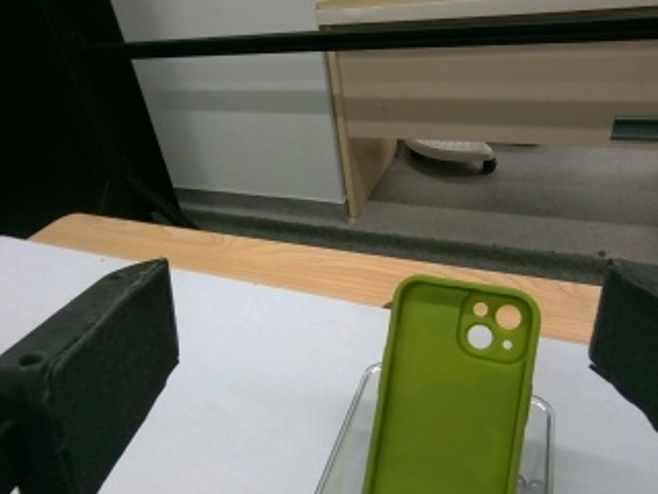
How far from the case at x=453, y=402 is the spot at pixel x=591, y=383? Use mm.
~138 mm

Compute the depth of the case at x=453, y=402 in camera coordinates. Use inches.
~9.2 in

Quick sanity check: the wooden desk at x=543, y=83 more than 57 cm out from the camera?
Yep

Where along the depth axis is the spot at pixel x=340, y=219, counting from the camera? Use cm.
~169.5 cm

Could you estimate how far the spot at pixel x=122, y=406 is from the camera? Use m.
~0.076 m

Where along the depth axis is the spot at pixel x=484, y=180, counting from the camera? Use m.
~1.794 m

